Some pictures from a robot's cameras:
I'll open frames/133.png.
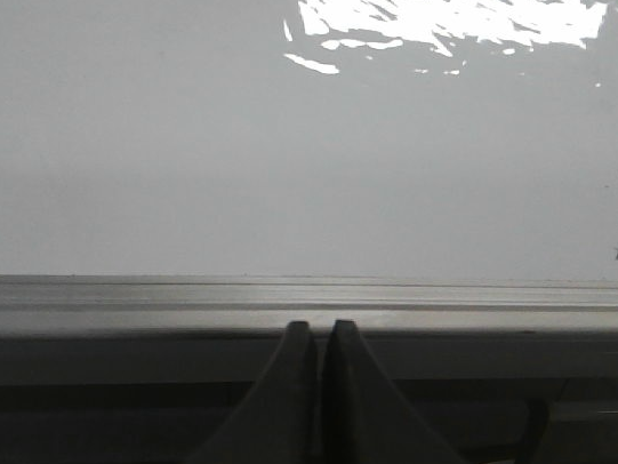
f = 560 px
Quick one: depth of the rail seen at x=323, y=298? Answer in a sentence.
In this image, the depth of the rail seen at x=323, y=298 is roughly 0.187 metres.
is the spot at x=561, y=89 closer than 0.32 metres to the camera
Yes
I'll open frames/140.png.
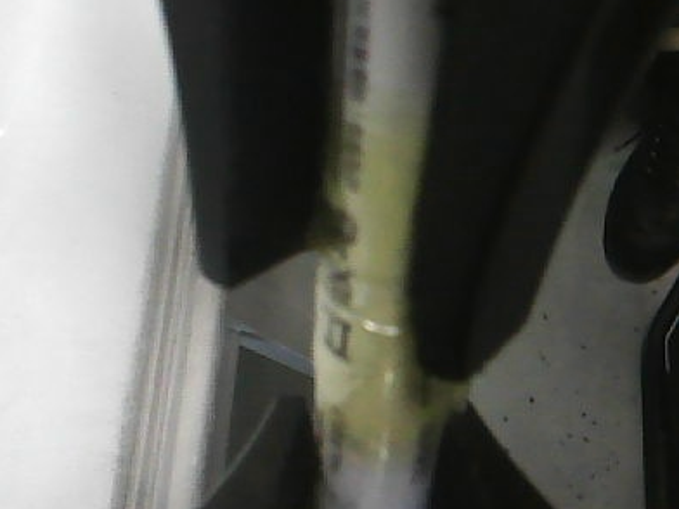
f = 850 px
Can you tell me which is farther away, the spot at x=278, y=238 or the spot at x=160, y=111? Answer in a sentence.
Of the spot at x=278, y=238 and the spot at x=160, y=111, the one sitting further away is the spot at x=160, y=111.
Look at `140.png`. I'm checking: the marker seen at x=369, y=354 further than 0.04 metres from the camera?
Yes
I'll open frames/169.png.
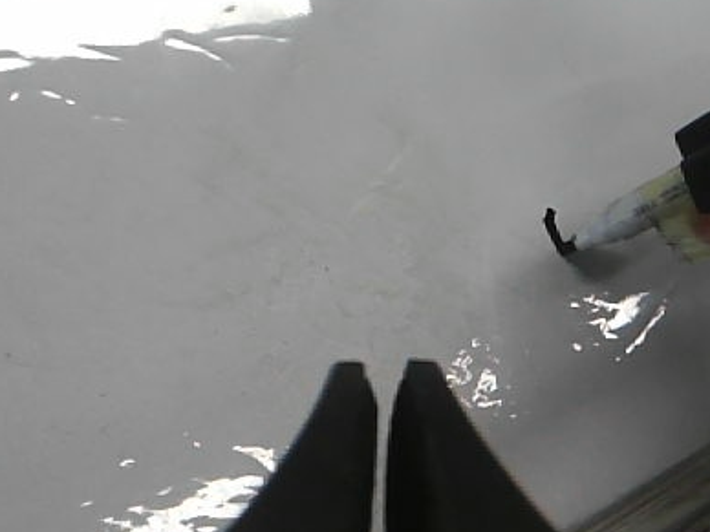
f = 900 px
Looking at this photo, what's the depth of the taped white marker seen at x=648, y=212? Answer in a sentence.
By my estimate, the taped white marker seen at x=648, y=212 is 0.328 metres from the camera.
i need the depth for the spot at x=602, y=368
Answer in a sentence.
The distance from the camera to the spot at x=602, y=368 is 0.341 metres.
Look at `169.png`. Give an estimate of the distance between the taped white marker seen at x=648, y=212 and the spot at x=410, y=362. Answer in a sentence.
A straight line from the taped white marker seen at x=648, y=212 to the spot at x=410, y=362 would be 0.115 metres long.
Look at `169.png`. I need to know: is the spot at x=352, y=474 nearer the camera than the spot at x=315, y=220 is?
Yes
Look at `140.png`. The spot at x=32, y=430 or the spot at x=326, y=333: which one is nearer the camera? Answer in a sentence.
For the spot at x=32, y=430 versus the spot at x=326, y=333, closer to the camera is the spot at x=326, y=333.
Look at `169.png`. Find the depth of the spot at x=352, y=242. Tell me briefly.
The spot at x=352, y=242 sits 0.302 metres from the camera.
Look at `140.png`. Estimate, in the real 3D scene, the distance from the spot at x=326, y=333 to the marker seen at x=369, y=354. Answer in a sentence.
The real-world distance between the spot at x=326, y=333 and the marker seen at x=369, y=354 is approximately 0.005 metres.
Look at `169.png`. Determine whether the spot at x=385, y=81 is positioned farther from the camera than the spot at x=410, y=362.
Yes
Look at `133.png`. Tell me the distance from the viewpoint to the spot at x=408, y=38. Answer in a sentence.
Measured from the camera, the spot at x=408, y=38 is 0.199 metres away.
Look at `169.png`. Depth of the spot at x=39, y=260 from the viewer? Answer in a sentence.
In camera coordinates, the spot at x=39, y=260 has a depth of 0.255 metres.
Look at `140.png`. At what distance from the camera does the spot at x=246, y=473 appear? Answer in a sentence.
In camera coordinates, the spot at x=246, y=473 has a depth of 0.091 metres.
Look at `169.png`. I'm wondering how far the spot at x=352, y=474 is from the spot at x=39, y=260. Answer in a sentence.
The direct distance between the spot at x=39, y=260 and the spot at x=352, y=474 works out to 0.191 metres.
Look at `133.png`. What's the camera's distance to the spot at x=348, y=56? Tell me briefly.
The depth at the spot at x=348, y=56 is 0.196 metres.
